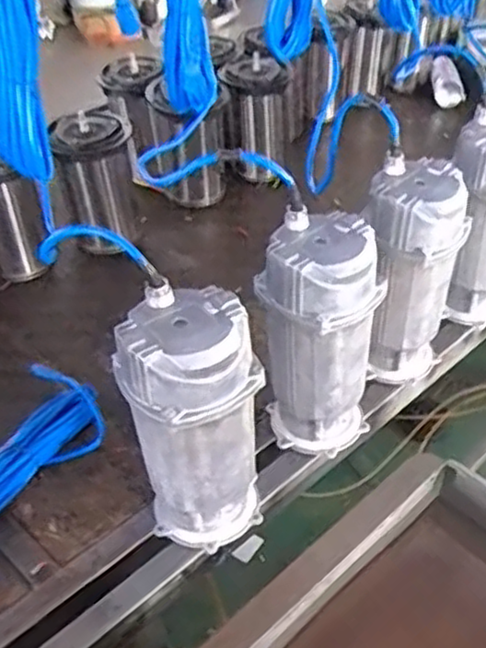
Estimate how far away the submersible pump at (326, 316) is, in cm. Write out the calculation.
Opposite edges: (335, 211), (304, 454)
Actual size ≈ 30.2 cm
Size in pixels = √((335 - 304)² + (454 - 211)²) = 245 px
Focal length ≈ 700 px
Depth = focal length · actual size / size in pixels = 700 · 30.2 / 245 = 86.3 cm
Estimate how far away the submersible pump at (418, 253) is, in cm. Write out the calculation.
Opposite edges: (397, 151), (402, 383)
Actual size ≈ 31.9 cm
Size in pixels = √((402 - 397)² + (383 - 151)²) = 232 px
Depth = focal length · actual size / size in pixels = 700 · 31.9 / 232 = 96.2 cm
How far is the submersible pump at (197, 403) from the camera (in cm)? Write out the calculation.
Opposite edges: (164, 284), (235, 540)
Actual size ≈ 28.8 cm
Size in pixels = √((235 - 164)² + (540 - 284)²) = 266 px
Depth = focal length · actual size / size in pixels = 700 · 28.8 / 266 = 75.8 cm
